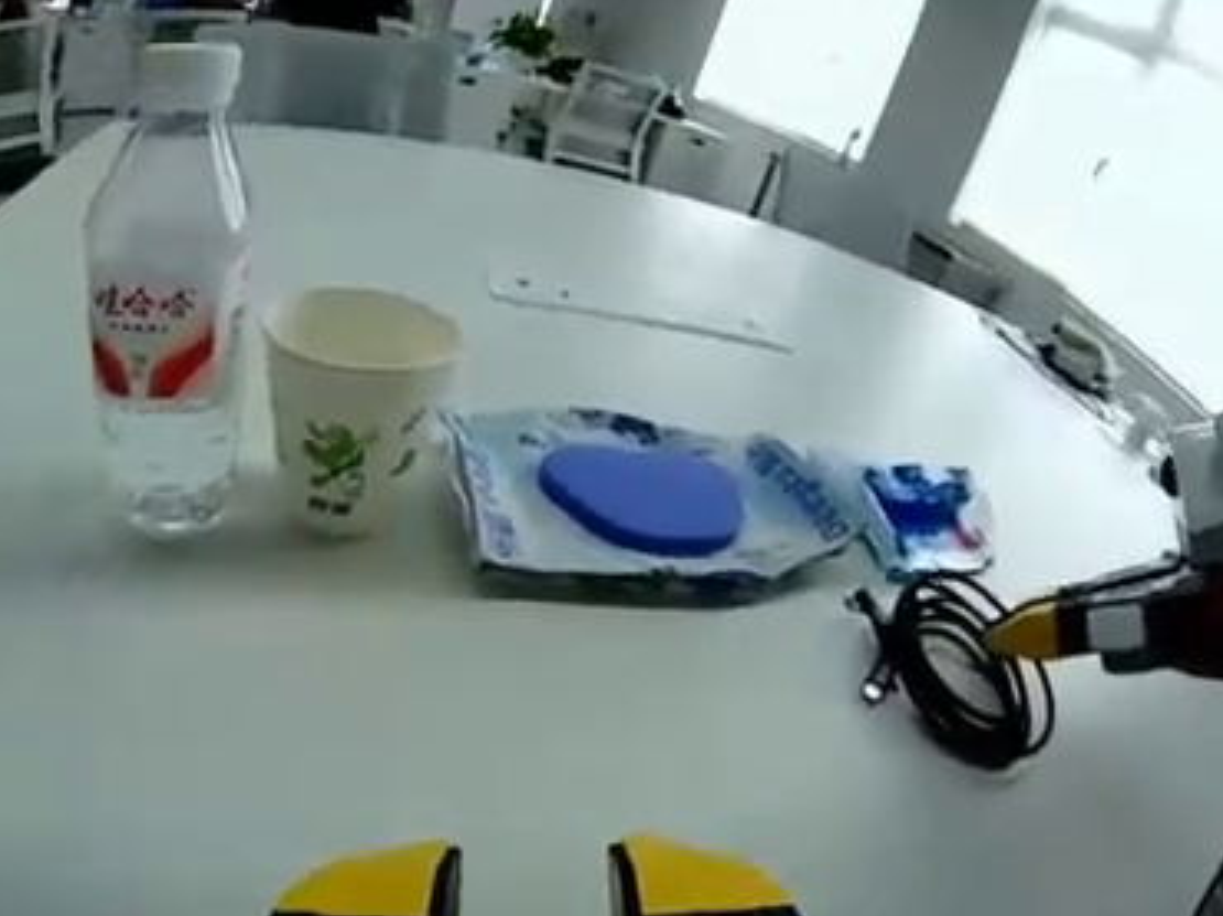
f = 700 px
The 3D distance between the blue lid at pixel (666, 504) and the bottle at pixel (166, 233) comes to 0.240 meters.
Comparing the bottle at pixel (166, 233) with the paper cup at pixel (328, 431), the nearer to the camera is the bottle.
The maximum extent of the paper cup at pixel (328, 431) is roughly 0.096 meters.
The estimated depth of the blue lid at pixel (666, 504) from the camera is 0.324 meters.
